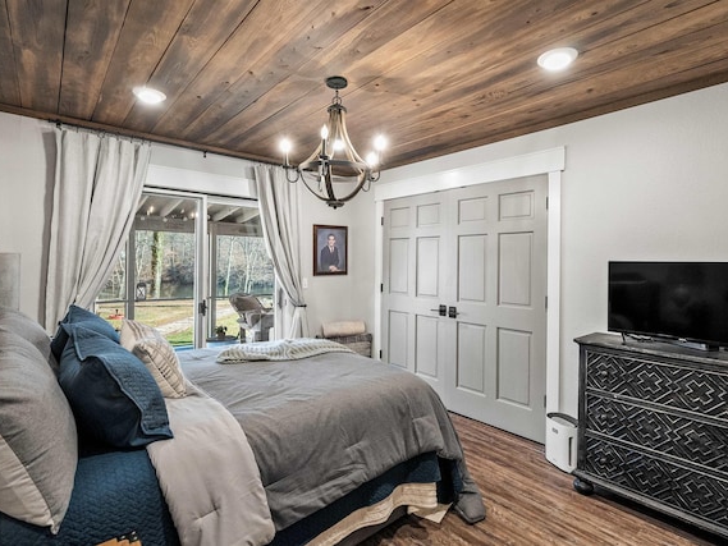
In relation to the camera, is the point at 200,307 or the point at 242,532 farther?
the point at 200,307

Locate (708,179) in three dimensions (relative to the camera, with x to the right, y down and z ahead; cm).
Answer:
(208, -56, 249)

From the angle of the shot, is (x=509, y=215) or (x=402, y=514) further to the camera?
(x=509, y=215)

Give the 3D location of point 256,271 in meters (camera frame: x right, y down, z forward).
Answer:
(-1.13, -0.01, 4.44)

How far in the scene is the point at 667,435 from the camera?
2.26 m

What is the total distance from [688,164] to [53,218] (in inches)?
172

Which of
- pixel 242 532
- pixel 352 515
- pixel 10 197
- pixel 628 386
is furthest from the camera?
pixel 10 197

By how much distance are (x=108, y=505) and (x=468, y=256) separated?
10.6 feet

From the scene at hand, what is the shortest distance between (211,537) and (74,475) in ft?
1.59

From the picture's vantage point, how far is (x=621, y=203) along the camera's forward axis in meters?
2.88

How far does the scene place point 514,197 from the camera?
353cm

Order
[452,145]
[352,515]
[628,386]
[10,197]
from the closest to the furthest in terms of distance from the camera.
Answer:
1. [352,515]
2. [628,386]
3. [10,197]
4. [452,145]

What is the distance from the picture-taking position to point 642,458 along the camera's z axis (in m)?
2.37

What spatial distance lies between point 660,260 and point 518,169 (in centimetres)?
127

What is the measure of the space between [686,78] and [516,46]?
1.22 metres

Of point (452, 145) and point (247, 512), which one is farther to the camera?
point (452, 145)

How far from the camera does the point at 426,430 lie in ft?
7.31

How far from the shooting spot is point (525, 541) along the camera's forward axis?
2160 millimetres

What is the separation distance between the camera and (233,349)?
2771 mm

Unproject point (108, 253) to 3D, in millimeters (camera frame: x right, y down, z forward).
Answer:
(-2034, -153, 3368)

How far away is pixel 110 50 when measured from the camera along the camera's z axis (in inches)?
85.3

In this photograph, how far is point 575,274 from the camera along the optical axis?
10.3ft

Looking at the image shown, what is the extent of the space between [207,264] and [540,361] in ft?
10.3
